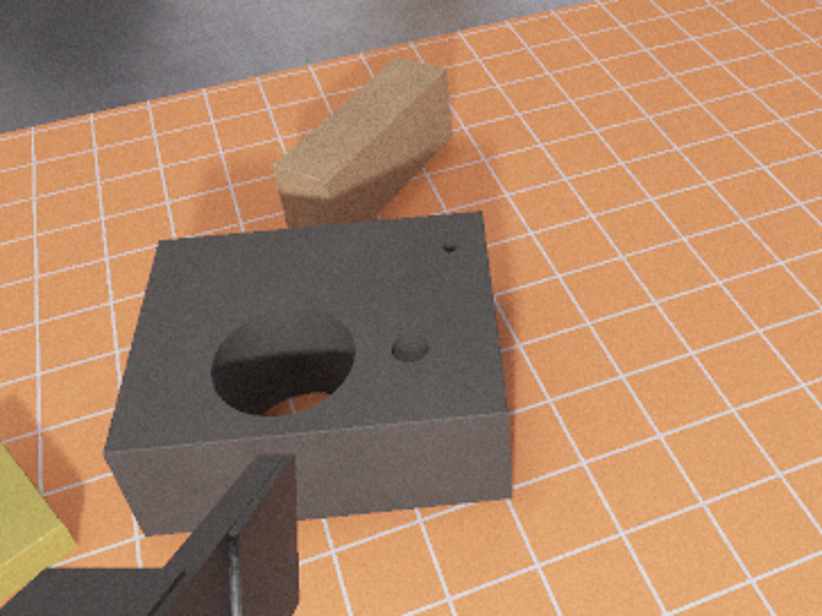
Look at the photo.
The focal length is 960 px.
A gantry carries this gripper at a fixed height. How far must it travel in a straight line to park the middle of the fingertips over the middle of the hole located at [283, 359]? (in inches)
7.7
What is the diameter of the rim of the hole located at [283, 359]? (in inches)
2.1
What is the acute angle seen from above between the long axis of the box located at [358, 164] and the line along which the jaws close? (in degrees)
62
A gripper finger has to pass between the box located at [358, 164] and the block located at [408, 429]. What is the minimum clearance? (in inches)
1.5
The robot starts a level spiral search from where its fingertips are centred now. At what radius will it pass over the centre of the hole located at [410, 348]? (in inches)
7.1
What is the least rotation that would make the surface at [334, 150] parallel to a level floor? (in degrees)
0
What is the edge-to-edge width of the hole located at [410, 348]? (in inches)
0.6
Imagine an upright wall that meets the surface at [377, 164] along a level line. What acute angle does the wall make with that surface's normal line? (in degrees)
90
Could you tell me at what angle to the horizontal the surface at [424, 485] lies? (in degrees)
90
